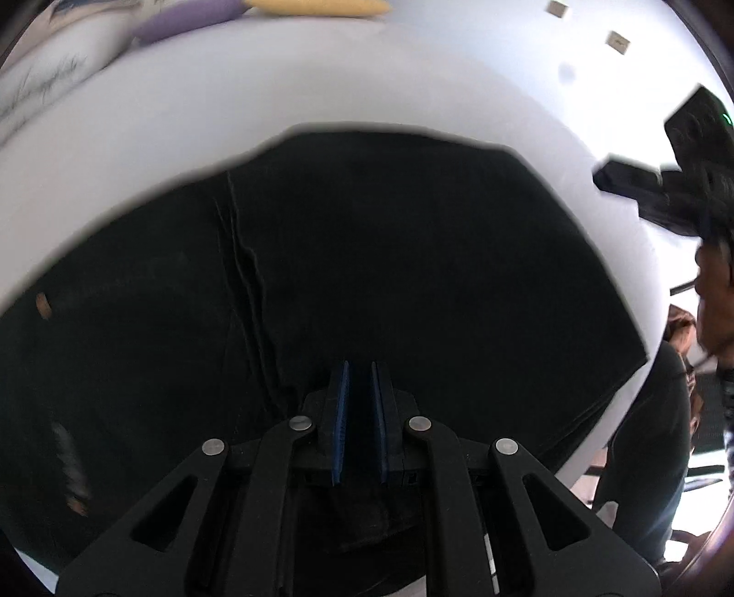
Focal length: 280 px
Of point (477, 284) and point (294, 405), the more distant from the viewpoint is point (477, 284).
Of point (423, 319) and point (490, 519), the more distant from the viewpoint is point (423, 319).
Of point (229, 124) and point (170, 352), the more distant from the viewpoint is point (229, 124).
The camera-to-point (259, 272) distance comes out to 5.7 inches.
